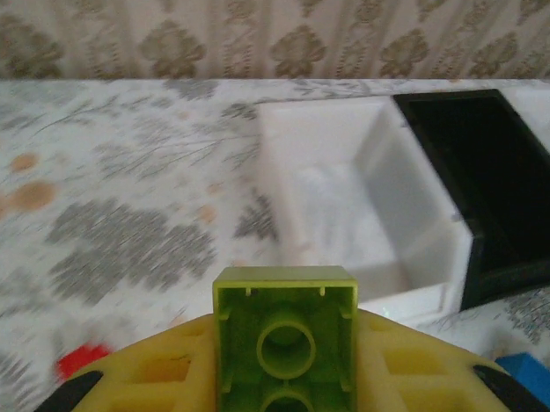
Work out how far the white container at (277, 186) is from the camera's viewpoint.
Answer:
About 24.3 centimetres
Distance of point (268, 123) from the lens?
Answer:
About 26.0 centimetres
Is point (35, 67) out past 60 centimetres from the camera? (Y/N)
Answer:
N
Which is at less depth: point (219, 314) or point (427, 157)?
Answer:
Point (219, 314)
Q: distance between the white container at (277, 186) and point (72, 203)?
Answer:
About 17.8 centimetres
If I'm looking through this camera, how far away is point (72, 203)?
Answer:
About 28.8 centimetres
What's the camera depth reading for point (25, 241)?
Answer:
About 26.6 centimetres
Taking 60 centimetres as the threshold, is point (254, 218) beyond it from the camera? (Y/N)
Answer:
N
